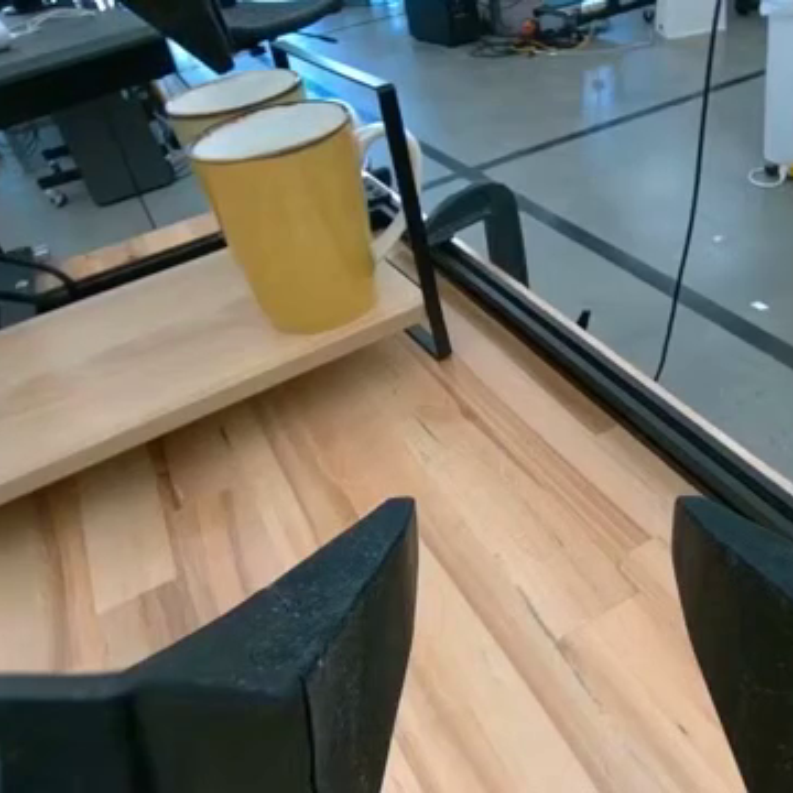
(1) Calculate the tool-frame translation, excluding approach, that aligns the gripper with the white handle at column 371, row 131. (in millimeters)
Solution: 78 millimeters left, then 56 millimeters up
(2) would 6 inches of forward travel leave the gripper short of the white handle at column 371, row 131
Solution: yes
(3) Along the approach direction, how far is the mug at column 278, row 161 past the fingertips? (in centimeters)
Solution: 30.3 centimeters
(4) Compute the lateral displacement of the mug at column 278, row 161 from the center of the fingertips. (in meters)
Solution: 0.121 meters left
